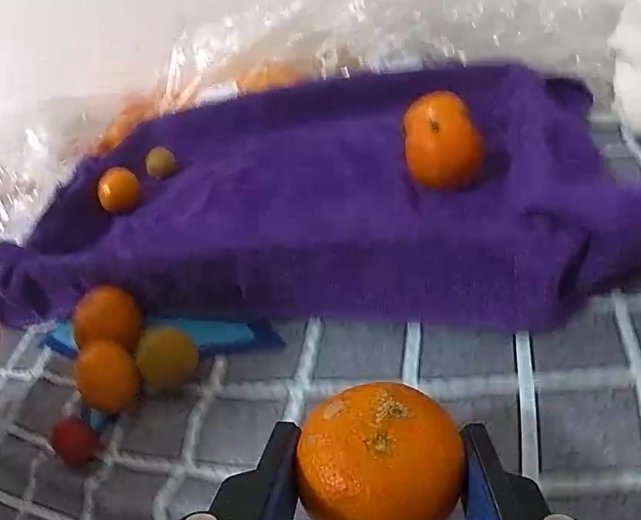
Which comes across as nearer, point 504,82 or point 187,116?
point 504,82

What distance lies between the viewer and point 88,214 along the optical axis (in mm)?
334

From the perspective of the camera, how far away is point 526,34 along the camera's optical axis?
0.36 m

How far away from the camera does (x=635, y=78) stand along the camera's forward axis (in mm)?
235

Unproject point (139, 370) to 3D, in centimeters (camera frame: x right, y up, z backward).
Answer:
(-8.2, -4.7, -19.8)

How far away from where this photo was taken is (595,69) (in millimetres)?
327

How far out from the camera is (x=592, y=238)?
5.95 inches

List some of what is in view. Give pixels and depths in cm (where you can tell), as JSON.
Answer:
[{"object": "purple towel", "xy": [309, 224]}, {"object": "checked bedspread", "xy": [640, 408], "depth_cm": 12.7}, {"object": "speckled orange", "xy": [380, 466], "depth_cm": 9.0}]

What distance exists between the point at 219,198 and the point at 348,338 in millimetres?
162

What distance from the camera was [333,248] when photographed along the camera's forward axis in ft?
0.61

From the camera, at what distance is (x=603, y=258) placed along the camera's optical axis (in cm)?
15.2

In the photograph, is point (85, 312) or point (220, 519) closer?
point (220, 519)

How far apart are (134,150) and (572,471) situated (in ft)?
1.31

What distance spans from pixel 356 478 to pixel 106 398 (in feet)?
0.49

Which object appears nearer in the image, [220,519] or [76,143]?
[220,519]

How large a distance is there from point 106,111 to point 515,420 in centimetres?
49.8

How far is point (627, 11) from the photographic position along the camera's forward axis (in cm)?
27.0

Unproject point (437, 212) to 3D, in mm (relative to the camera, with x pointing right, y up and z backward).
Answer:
(59, 25, -234)
